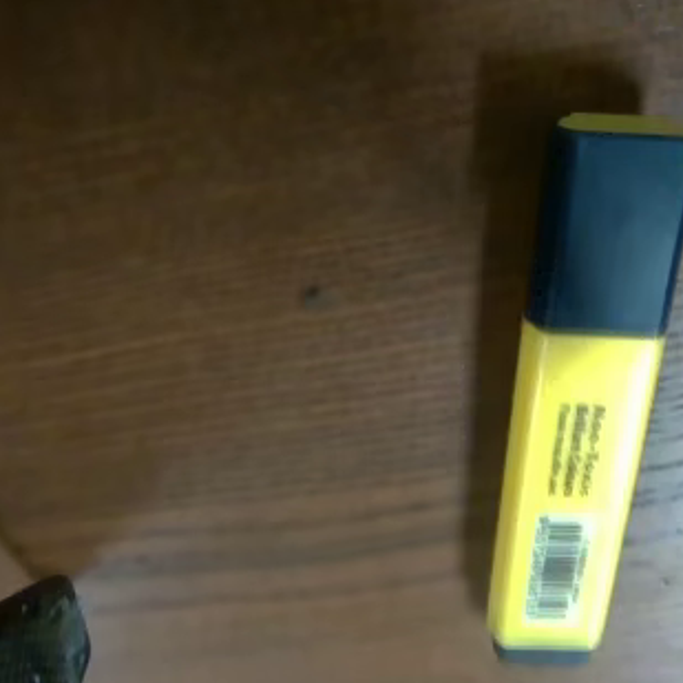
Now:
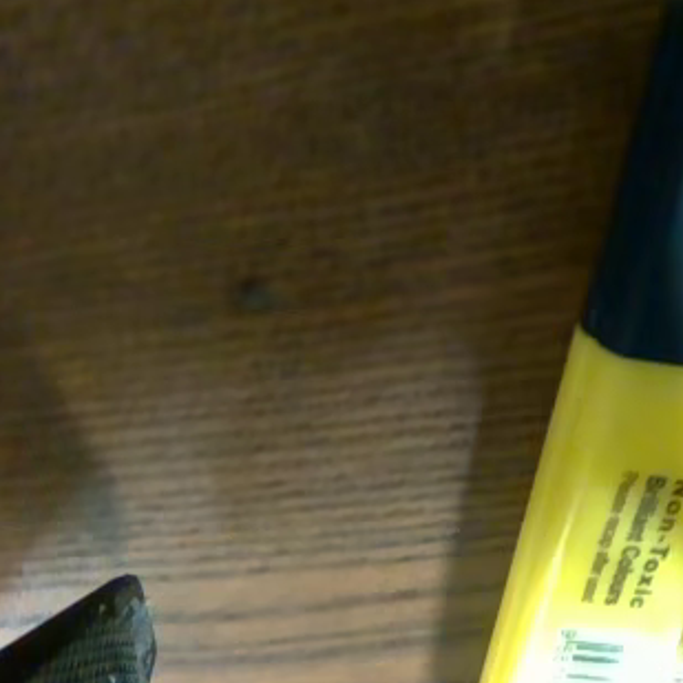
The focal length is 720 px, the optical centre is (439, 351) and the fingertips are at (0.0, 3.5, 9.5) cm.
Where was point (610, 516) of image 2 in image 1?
[557, 435]
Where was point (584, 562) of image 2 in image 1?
[546, 469]
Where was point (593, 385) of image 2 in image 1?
[535, 352]
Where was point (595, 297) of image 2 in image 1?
[531, 296]
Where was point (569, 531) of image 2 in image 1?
[531, 449]
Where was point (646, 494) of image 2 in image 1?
[577, 418]
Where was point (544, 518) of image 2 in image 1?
[517, 442]
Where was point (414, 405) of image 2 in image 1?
[421, 369]
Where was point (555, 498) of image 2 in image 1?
[522, 428]
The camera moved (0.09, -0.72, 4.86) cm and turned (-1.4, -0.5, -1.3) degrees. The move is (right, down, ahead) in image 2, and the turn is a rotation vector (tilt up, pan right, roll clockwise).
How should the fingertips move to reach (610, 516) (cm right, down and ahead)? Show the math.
Match in image 1: (557, 435)
Lens distortion: small
With the camera's turn undone = (557, 435) rotated by (1.4, 0.5, 1.3) degrees = (561, 420)
Disparity in y = 420 - 516 = -96 px
Pixels from centre = 420 - 351 = 69 px
Depth = (focal length * move down - pixels from centre * move ahead) / disparity = (720 * (-0.72) - 69 * 4.86) / (-96) = (-518.4 - 335.34) / (-96) = -853.74 / (-96) = 8.9 cm
Right of the camera = (x - centre x) * depth / focal length = (610 - 439) * 8.9 / 720 = 2.1 cm
Down from the camera = (y - centre y) * depth / focal length = (516 - 351) * 8.9 / 720 = 2.0 cm
Offset = (right, down, depth) - fingertips = (2.1, 2.0, 8.9) - (0.0, 3.5, 9.5) = (2.1, -1.5, -0.6) cm
If I closed now, would that point be between the fingertips? maybe
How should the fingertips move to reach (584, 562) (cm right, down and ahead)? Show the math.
Match in image 1: (546, 469)
Lens distortion: small
With the camera's turn undone = (546, 469) rotated by (1.4, 0.5, 1.3) degrees = (550, 454)
Disparity in y = 454 - 562 = -108 px
Pixels from centre = 454 - 351 = 103 px
Depth = (focal length * move down - pixels from centre * move ahead) / disparity = (720 * (-0.72) - 103 * 4.86) / (-108) = (-518.4 - 500.58) / (-108) = -1018.98 / (-108) = 9.4 cm
Right of the camera = (x - centre x) * depth / focal length = (584 - 439) * 9.4 / 720 = 1.9 cm
Down from the camera = (y - centre y) * depth / focal length = (562 - 351) * 9.4 / 720 = 2.8 cm
Offset = (right, down, depth) - fingertips = (1.9, 2.8, 9.4) - (0.0, 3.5, 9.5) = (1.9, -0.7, -0.1) cm
If I closed now, would that point be between the fingertips? yes
